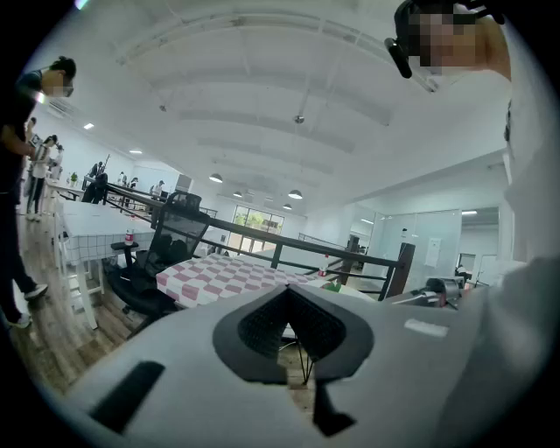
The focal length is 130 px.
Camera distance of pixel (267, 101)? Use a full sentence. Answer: From the viewpoint of this photo, pixel (267, 101) is 2.50 m away.
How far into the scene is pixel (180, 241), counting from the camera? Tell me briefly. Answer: The photo places pixel (180, 241) at a depth of 1.00 m.
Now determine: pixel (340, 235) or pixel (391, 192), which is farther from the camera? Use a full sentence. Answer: As for pixel (340, 235) and pixel (391, 192), the farther away is pixel (340, 235).
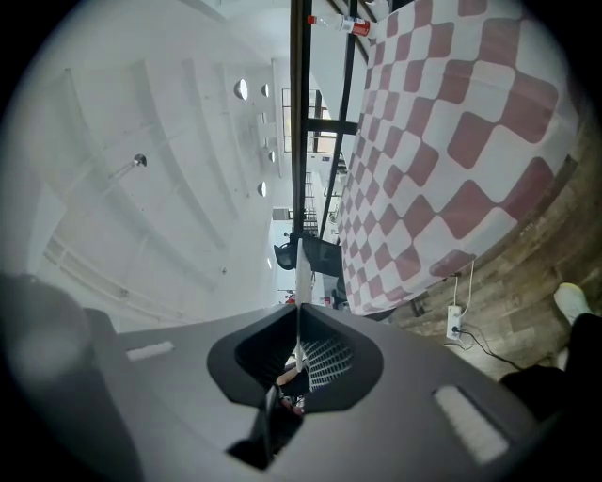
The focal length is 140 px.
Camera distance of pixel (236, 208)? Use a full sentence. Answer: From the viewpoint of this photo, pixel (236, 208) is 5.30 m away.
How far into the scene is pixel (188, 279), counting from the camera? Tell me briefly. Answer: The photo places pixel (188, 279) at a depth of 2.95 m.
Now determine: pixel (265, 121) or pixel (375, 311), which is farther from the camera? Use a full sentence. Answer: As for pixel (265, 121) and pixel (375, 311), the farther away is pixel (265, 121).
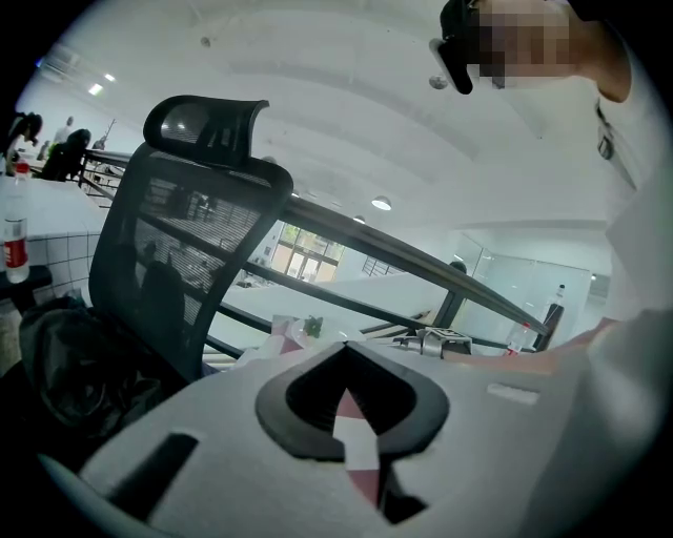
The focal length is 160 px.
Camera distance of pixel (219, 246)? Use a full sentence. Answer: From the viewpoint of this photo, pixel (219, 246) is 0.25 m away.
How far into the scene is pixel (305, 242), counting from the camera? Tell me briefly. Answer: The photo places pixel (305, 242) at a depth of 6.77 m.
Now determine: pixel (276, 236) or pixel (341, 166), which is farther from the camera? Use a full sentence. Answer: As for pixel (276, 236) and pixel (341, 166), the farther away is pixel (276, 236).
